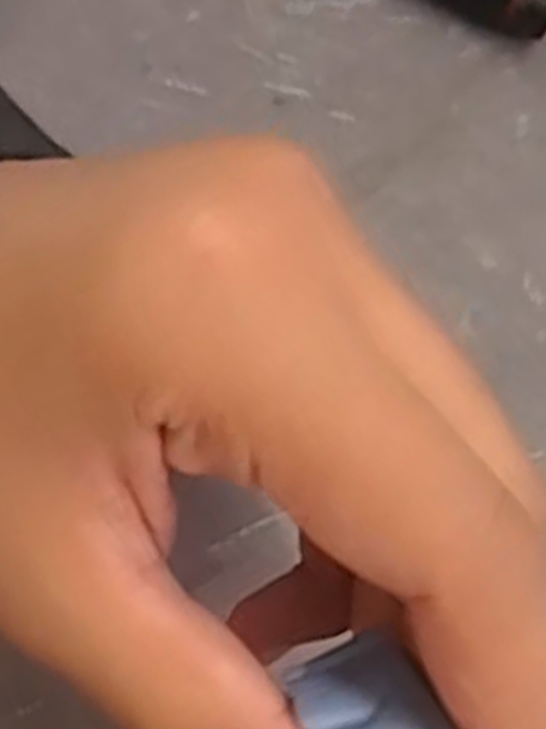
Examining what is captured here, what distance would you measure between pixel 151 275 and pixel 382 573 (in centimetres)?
4.0

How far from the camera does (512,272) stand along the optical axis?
22.0cm

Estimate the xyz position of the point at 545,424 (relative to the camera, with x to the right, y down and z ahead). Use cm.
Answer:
(5.3, 1.2, 21.5)

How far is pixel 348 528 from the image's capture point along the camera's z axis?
0.373 ft

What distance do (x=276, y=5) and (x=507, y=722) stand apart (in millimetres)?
159

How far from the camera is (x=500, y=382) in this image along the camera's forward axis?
0.216 metres

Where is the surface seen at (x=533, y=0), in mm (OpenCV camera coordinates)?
(52, -73, 217)

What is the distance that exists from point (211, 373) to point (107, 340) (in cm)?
1.2

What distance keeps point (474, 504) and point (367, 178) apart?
4.74 inches

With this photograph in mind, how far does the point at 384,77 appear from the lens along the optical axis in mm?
225

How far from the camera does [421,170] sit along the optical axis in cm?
22.2

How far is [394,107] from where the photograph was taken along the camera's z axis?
0.735 feet

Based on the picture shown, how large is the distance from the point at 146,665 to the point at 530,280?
12.5 cm

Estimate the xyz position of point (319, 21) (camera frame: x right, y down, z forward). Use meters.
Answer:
(0.010, -0.073, 0.226)

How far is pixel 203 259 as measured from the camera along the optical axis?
112 millimetres

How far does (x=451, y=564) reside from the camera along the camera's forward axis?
0.369 feet

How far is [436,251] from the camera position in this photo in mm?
218
